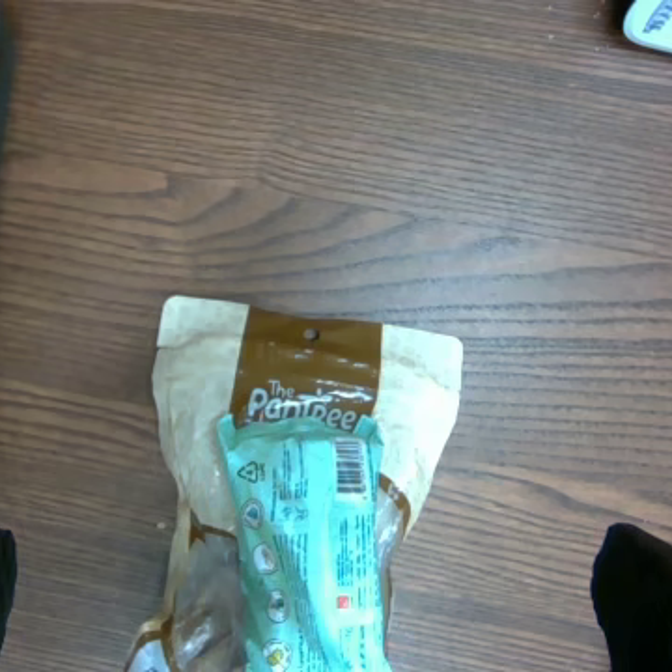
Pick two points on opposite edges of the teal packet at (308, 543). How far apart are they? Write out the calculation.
Real size: about 6.0 cm
Endpoints: (240, 546), (376, 541)
Size in pixels = sqrt((376 - 240)^2 + (546 - 541)^2) = 136 px
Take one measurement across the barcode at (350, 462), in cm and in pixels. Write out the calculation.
Real size: about 2.5 cm
Endpoints: (349, 437), (352, 495)
Size in pixels = sqrt((352 - 349)^2 + (495 - 437)^2) = 58 px
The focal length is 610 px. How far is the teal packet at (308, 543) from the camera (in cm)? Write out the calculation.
Distance from the camera = focal length * real size / size in pixels = 610 * 6.0 / 136 = 26.9 cm
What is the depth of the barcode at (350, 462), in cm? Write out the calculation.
Distance from the camera = focal length * real size / size in pixels = 610 * 2.5 / 58 = 26.3 cm
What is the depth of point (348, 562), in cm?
26.5
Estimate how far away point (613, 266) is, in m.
0.31
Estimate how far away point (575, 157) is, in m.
0.32
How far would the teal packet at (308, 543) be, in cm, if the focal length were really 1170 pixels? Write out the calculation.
Distance from the camera = focal length * real size / size in pixels = 1170 * 6.0 / 136 = 51.6 cm
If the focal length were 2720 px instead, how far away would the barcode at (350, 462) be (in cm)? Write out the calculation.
Distance from the camera = focal length * real size / size in pixels = 2720 * 2.5 / 58 = 117.2 cm
